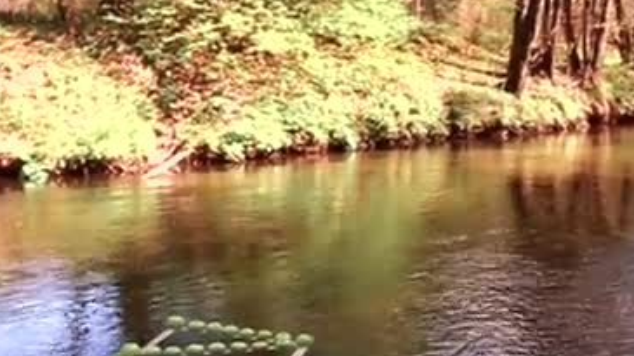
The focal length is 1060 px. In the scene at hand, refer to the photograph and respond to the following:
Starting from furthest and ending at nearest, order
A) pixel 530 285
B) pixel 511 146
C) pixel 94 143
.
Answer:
pixel 511 146, pixel 94 143, pixel 530 285

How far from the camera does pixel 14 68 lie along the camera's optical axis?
19.5 metres

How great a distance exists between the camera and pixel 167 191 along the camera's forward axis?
14924mm

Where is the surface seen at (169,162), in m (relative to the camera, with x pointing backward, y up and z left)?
(-17.42, 0.26, 2.41)

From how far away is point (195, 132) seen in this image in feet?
60.1

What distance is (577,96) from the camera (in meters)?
25.2

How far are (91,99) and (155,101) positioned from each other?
1.58 m

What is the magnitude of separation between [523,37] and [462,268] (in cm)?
1472

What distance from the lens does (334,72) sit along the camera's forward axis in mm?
21192

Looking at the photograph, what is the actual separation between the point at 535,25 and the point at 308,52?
19.2 feet

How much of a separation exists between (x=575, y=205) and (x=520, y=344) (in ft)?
20.9

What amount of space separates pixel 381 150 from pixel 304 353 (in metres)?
13.4

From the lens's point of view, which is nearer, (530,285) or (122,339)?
(122,339)

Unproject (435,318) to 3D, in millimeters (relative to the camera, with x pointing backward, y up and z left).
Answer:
(-7885, -1044, -877)

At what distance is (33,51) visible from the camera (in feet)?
68.3

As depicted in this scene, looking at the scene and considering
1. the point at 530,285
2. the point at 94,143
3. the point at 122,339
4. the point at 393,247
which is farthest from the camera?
the point at 94,143

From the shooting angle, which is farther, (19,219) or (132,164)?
(132,164)

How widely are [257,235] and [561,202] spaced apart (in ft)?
14.1

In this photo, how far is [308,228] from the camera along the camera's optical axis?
1194 centimetres

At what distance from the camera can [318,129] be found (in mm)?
19698

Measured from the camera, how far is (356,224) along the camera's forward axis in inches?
477

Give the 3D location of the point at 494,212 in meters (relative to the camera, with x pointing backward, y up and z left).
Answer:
(-12.69, -0.42, -2.12)

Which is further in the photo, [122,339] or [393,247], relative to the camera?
[393,247]
